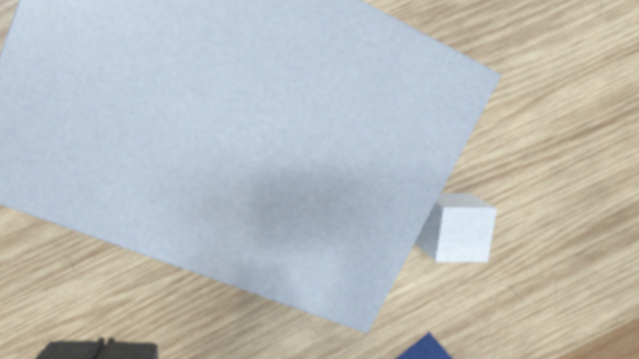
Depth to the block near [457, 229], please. about 260 millimetres
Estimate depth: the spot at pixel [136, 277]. about 256 millimetres
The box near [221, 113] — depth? about 225 millimetres
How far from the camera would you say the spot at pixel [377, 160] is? about 245 millimetres
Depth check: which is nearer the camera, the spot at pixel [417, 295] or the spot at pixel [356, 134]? the spot at pixel [356, 134]
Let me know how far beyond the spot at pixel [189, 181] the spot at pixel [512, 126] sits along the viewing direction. about 54 millimetres
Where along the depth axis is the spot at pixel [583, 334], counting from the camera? about 322 millimetres
